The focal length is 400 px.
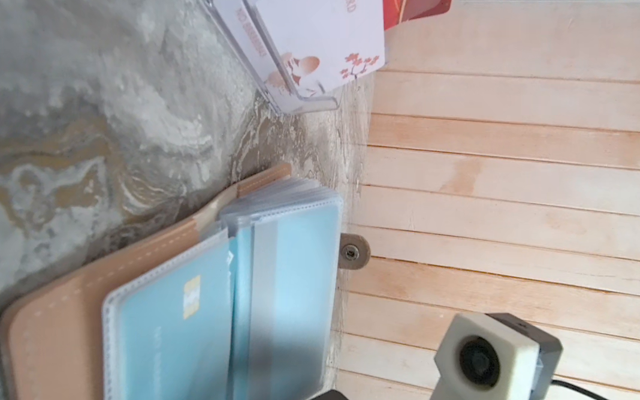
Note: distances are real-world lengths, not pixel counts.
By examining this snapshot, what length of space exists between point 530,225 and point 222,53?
680 mm

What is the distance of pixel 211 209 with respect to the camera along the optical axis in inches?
5.59

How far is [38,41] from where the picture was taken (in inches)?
2.86

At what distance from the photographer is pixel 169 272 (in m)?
0.10

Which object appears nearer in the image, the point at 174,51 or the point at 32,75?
the point at 32,75

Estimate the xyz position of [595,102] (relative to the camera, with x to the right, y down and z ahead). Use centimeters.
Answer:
(44.4, -14.5, 68.4)

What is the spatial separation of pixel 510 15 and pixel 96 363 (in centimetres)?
79.1

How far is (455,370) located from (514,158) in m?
0.60

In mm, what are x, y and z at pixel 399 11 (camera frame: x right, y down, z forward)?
(35, -79, 188)

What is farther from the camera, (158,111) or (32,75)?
(158,111)

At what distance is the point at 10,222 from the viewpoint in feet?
0.23

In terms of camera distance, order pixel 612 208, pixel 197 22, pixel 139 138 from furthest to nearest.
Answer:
pixel 612 208 → pixel 197 22 → pixel 139 138

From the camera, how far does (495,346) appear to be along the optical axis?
173 millimetres

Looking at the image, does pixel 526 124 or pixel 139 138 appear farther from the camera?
pixel 526 124

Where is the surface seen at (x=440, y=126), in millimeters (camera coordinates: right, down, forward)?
(208, -119, 725)

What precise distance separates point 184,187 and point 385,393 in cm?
70.2

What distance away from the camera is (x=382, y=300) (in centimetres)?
73.0

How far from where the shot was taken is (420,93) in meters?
0.73

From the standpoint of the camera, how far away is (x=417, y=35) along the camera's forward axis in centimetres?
73.6

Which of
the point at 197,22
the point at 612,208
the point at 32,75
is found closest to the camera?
the point at 32,75

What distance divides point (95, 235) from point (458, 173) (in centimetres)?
69.3

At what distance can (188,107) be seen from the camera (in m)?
0.12

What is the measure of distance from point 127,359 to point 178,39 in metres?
0.08
